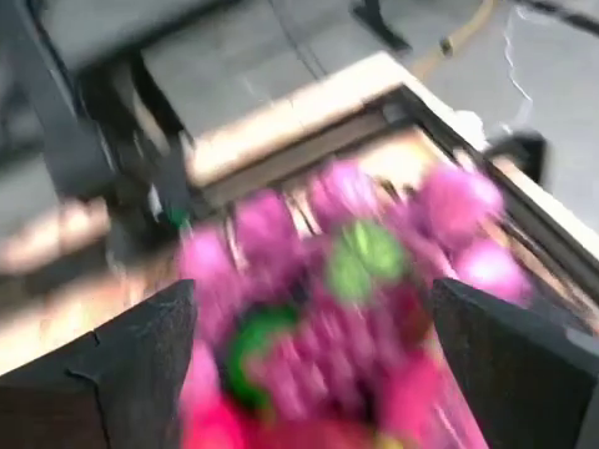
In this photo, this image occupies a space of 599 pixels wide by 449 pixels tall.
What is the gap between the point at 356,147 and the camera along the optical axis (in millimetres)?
501

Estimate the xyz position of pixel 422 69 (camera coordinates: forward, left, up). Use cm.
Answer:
(205.5, -61.8, 78.4)

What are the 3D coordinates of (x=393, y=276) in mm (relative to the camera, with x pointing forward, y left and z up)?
(239, -55, -30)

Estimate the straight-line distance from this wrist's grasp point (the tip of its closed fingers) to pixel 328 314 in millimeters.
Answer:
149

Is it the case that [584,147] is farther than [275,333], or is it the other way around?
[584,147]

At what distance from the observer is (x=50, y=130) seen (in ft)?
1.28

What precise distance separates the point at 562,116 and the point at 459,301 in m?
1.83

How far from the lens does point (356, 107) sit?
0.54m

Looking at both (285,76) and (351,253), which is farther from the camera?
(285,76)

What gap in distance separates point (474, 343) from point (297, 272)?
0.20 meters

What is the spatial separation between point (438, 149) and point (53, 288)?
50.9 centimetres

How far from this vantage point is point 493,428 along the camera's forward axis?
0.271 ft

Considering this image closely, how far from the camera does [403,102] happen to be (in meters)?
0.52

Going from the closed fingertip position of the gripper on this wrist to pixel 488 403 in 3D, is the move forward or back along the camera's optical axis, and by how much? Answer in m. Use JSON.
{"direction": "back", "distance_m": 0.026}

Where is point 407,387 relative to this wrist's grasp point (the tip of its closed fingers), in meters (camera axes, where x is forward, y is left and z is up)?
(0.118, -0.055, -0.073)

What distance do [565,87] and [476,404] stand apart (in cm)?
197.8

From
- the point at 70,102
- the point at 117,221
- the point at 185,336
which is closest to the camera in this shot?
the point at 185,336

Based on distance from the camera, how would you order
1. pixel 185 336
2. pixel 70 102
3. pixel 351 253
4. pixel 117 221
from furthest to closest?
pixel 117 221 → pixel 70 102 → pixel 351 253 → pixel 185 336

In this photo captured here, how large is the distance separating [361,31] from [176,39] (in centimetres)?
204.6

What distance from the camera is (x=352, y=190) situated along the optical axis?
275mm

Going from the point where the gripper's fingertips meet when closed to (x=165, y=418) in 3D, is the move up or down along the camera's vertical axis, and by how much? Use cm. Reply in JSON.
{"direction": "down", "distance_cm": 2.2}

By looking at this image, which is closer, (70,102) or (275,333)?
(275,333)

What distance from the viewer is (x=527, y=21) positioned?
6.614 ft

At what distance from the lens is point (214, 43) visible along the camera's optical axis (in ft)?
10.05

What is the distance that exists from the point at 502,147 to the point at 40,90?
0.46 metres

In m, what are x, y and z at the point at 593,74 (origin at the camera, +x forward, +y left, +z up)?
(1.662, -1.181, 0.606)

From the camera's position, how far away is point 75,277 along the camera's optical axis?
0.50 m
